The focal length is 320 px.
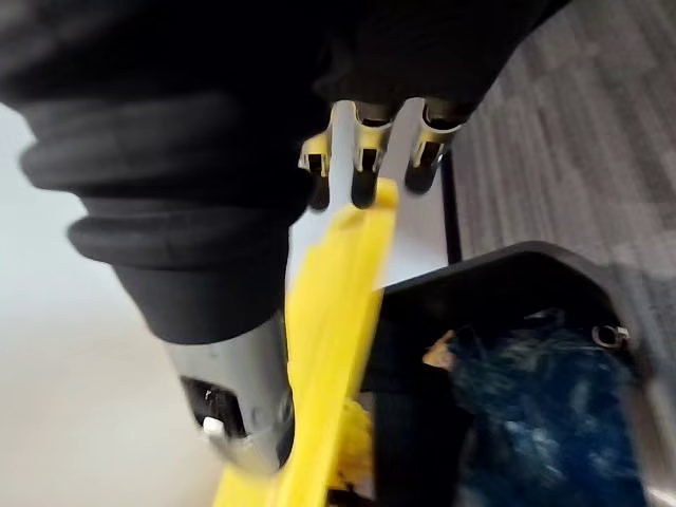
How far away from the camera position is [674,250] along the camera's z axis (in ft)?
1.50

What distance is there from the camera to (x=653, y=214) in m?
0.49

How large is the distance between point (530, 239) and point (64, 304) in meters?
0.74

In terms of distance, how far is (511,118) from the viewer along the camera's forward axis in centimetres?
76.7

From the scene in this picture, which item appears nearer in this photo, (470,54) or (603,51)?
(470,54)

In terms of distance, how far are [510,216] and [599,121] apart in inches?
8.84

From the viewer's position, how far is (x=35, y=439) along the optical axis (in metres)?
0.28

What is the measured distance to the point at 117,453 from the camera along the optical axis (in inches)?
12.21

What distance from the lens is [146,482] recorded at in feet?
1.04

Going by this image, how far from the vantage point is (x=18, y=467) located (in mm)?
265

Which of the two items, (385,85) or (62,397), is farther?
(62,397)

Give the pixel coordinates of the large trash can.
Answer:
(508, 316)

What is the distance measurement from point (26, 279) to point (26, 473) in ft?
0.57

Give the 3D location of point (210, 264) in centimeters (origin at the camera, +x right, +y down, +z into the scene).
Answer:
(-1.9, 0.0, 5.1)

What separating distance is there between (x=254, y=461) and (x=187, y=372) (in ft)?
0.10

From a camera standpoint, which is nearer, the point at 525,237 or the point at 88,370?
the point at 88,370

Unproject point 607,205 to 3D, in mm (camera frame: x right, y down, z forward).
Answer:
(481, -103, 549)

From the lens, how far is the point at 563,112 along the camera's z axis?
66.8 cm
